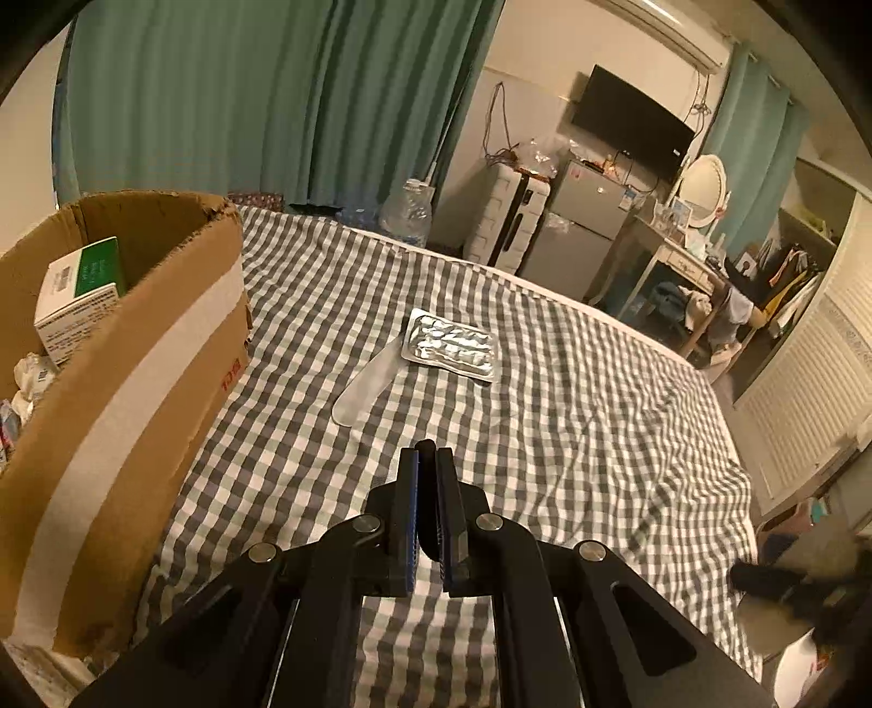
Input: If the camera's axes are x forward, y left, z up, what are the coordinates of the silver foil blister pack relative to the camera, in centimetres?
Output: (32.3, -1.1, 3.1)
